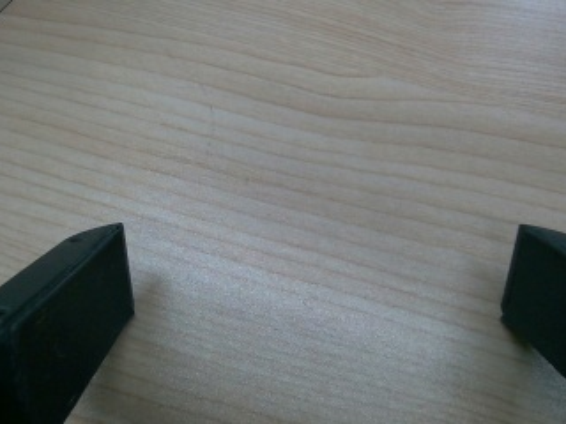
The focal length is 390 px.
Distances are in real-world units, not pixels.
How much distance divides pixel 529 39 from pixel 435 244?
115 millimetres

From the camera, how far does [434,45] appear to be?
172mm

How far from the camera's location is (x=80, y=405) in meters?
0.09

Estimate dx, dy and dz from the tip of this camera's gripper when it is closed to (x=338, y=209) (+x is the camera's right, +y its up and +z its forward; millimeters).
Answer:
(11, 7, 24)

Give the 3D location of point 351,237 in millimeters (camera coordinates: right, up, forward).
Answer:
(23, -9, 132)

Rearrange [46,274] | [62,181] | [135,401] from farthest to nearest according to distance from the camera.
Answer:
[62,181]
[135,401]
[46,274]

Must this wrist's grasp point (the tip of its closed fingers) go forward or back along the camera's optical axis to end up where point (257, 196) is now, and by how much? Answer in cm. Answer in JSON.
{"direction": "forward", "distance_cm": 2.7}

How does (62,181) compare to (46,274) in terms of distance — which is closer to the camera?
(46,274)

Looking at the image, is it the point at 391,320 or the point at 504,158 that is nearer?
the point at 391,320

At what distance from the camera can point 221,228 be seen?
134mm

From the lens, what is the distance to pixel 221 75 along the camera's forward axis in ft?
0.54

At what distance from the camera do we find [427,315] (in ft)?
0.40

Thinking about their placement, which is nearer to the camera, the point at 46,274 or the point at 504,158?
the point at 46,274

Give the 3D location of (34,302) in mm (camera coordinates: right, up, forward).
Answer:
(-39, -14, 60)

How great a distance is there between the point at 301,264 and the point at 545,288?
0.07m

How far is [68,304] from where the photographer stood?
0.07 metres

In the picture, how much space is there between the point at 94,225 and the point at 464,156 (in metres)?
0.14

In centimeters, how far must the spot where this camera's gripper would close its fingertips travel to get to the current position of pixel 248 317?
3.4

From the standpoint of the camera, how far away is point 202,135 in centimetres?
15.1

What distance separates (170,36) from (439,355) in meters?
0.17

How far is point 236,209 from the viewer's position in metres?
0.14

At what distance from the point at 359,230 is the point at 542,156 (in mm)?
78

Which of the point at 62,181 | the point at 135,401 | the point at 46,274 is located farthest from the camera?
the point at 62,181

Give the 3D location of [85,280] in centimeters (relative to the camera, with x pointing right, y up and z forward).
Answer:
(-3.8, -1.3, 7.3)

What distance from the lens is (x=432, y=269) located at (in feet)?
0.42

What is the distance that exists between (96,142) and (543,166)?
17.2 centimetres

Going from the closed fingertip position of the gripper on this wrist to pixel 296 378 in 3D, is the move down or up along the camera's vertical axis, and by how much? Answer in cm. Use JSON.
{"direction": "down", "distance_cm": 4.3}
